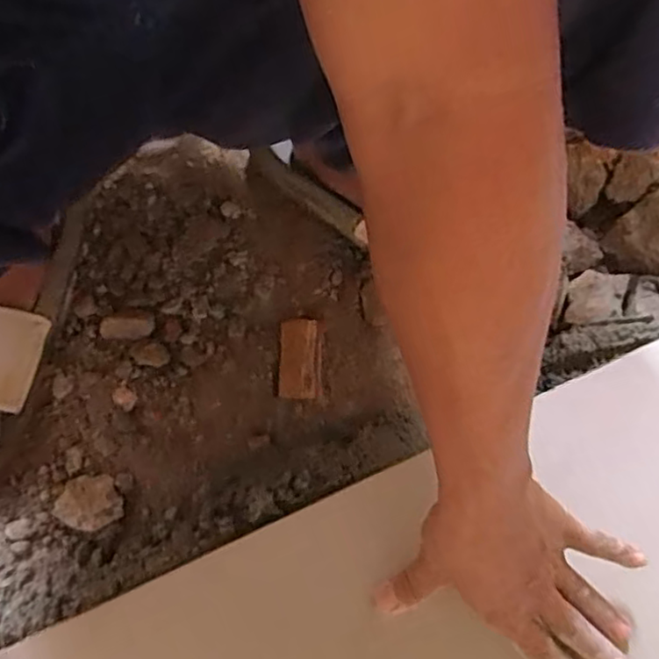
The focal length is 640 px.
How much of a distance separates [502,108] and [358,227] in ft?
1.130

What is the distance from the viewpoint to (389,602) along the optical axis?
1.308ft

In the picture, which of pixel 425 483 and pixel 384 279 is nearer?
pixel 384 279

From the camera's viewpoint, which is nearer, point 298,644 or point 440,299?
point 440,299

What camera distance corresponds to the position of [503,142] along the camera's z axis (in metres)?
0.209

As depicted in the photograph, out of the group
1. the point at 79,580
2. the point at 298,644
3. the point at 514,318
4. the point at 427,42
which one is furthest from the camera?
the point at 298,644

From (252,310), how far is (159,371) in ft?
0.304

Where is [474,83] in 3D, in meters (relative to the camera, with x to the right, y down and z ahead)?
(0.044, -0.074, 0.200)

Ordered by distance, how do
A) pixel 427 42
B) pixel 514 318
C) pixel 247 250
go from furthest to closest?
pixel 247 250 > pixel 514 318 > pixel 427 42

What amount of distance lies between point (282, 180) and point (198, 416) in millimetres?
223

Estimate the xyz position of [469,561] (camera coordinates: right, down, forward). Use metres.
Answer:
(0.074, 0.123, 0.337)

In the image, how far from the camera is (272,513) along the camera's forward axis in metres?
0.441

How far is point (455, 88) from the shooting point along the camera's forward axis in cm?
20.2

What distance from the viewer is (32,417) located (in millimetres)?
493

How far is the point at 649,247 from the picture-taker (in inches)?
22.57

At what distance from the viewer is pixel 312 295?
0.538 meters

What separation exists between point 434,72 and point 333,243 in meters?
0.354

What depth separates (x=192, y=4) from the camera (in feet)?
0.954

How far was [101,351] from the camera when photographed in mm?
509

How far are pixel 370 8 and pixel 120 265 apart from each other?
1.336 feet

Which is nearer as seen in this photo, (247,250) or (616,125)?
(616,125)

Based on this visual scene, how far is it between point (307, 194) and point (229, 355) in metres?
0.160

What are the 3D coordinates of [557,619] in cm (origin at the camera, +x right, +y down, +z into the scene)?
(13.6, 17.4, 38.1)
